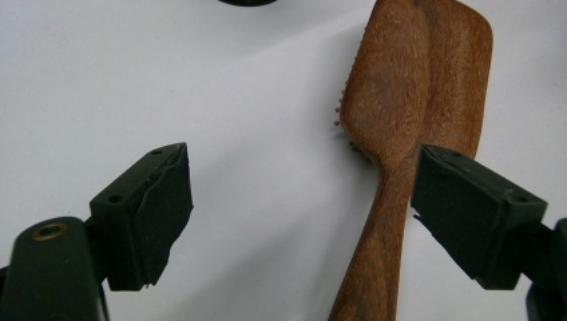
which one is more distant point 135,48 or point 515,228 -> Point 135,48
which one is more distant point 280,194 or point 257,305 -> Point 280,194
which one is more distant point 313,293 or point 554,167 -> Point 554,167
